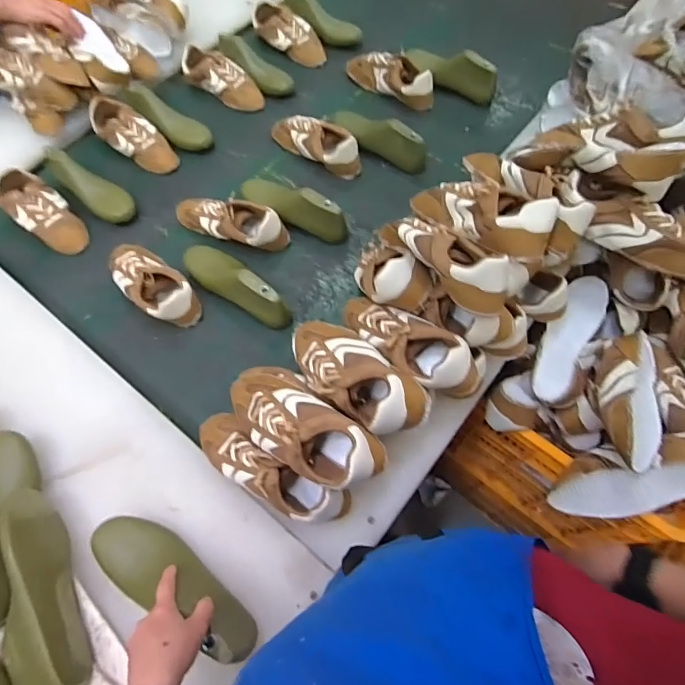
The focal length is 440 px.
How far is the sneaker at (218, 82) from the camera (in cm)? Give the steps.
Opposite edges: (182, 54), (265, 104)
True span across the line of sight ≈ 24.2 cm
Span in the image = sqrt((265 - 182)^2 + (104 - 54)^2) = 97 px
Distance = focal length * true span / span in the image = 440 * 24.2 / 97 = 109.8 cm
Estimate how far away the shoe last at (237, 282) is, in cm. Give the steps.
Opposite edges: (183, 253), (291, 317)
True span across the line of sight ≈ 23.1 cm
Span in the image = sqrt((291 - 183)^2 + (317 - 253)^2) = 126 px
Distance = focal length * true span / span in the image = 440 * 23.1 / 126 = 80.7 cm
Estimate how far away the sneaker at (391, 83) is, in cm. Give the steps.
Opposite edges: (347, 63), (433, 99)
True span across the line of sight ≈ 23.1 cm
Span in the image = sqrt((433 - 347)^2 + (99 - 63)^2) = 93 px
Distance = focal length * true span / span in the image = 440 * 23.1 / 93 = 109.3 cm
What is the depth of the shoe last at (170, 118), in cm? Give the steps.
Opposite edges: (121, 92), (210, 149)
True span across the line of sight ≈ 25.0 cm
Span in the image = sqrt((210 - 121)^2 + (149 - 92)^2) = 106 px
Distance = focal length * true span / span in the image = 440 * 25.0 / 106 = 103.8 cm
